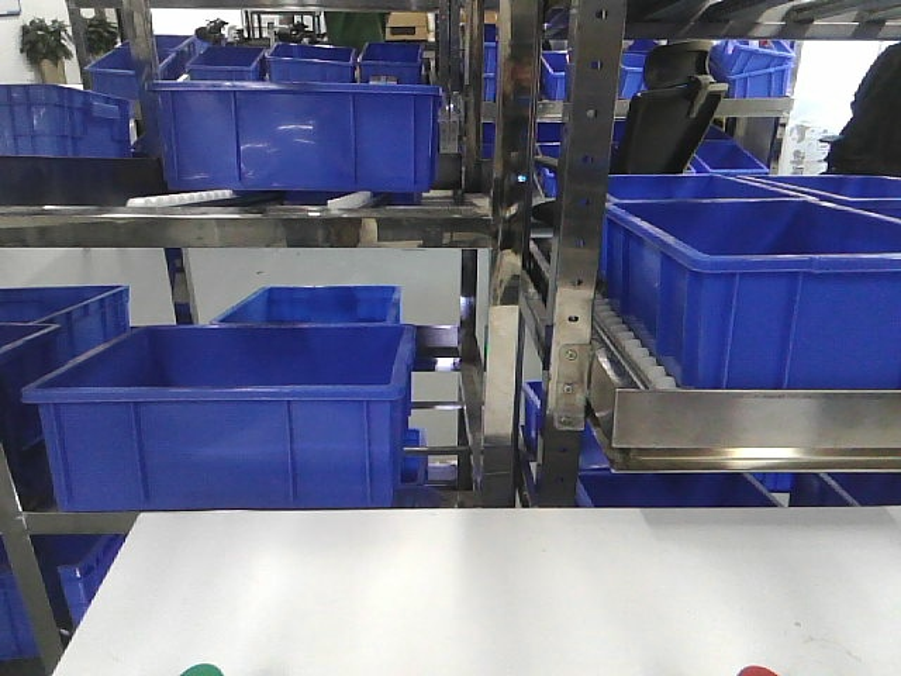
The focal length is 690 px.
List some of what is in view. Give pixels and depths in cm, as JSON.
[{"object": "blue bin behind", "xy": [306, 303], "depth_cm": 161.5}, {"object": "steel shelving rack", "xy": [632, 427], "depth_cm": 77.0}]
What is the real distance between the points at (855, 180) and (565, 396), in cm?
112.1
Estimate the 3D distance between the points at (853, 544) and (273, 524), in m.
0.669
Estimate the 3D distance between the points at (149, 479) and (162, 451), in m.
0.045
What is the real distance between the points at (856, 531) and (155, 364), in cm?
108.1
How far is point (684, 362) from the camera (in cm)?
79.2
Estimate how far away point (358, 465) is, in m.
0.903
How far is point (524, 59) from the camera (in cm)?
71.0
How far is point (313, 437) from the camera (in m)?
0.895
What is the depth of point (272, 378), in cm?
120.4
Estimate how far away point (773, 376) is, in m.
0.773
